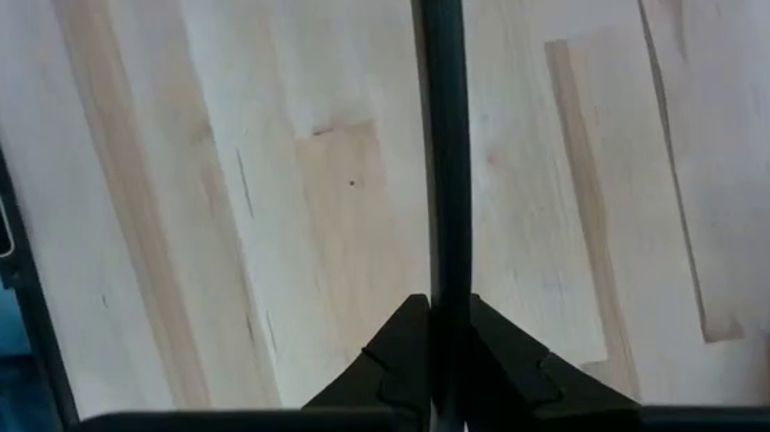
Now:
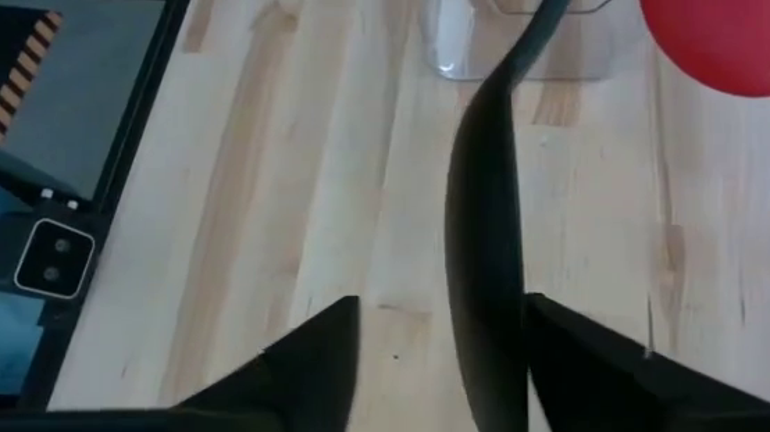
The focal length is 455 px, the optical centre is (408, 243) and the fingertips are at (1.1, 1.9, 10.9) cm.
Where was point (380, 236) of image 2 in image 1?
[282, 56]
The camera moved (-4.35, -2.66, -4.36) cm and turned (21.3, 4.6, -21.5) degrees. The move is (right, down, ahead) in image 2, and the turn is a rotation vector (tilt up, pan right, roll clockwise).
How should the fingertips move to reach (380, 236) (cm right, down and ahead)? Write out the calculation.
Match in image 1: (282, 56)
Lens distortion: small
Without the rotation = (282, 56) rotated by (-21.3, -4.6, 21.5) degrees = (298, 193)
Disparity in x = 298 - 380 = -82 px
Pixels from centre = 298 - 408 = -110 px
Depth = (focal length * move right - pixels from centre * move ahead) / disparity = (455 * (-4.35) - (-110) * (-4.36)) / (-82) = (-1979.25 - 479.6) / (-82) = -2458.85 / (-82) = 30.0 cm
Right of the camera = (x - centre x) * depth / focal length = (380 - 408) * 30.0 / 455 = -1.8 cm
Down from the camera = (y - centre y) * depth / focal length = (236 - 243) * 30.0 / 455 = -0.5 cm
From the fingertips = (right, down, depth) - fingertips = (-1.8, -0.5, 30.0) - (1.1, 1.9, 10.9) = (-2.9, -2.4, 19.1) cm
Between the fingers? no
